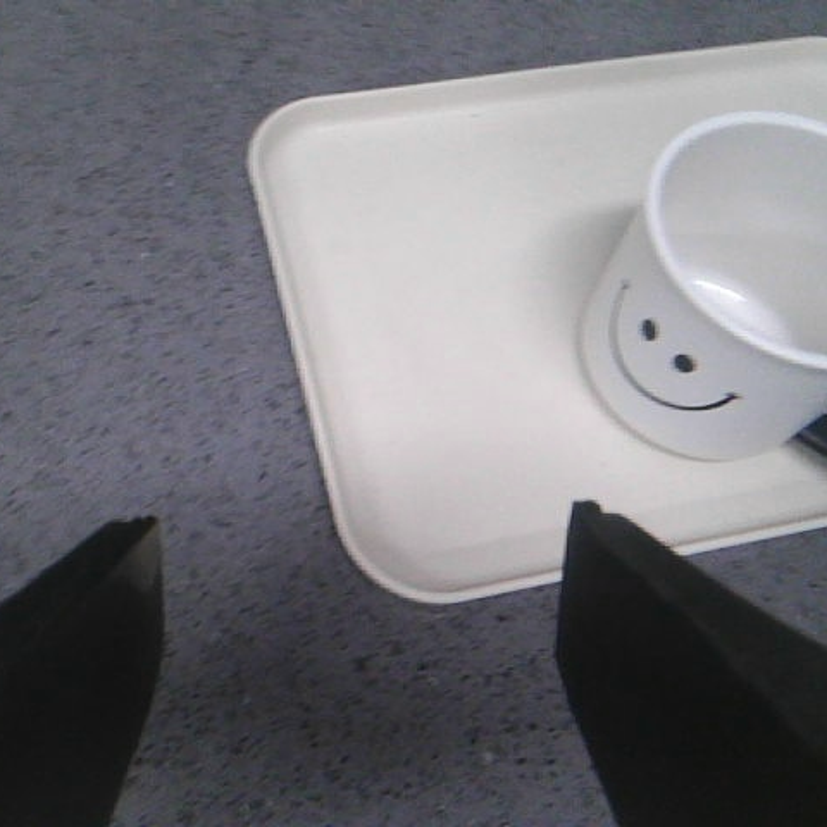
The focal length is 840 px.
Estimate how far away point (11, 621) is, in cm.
8.4
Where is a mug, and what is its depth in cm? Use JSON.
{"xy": [753, 292], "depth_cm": 33.6}
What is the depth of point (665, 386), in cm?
27.3
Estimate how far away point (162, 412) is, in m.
0.31
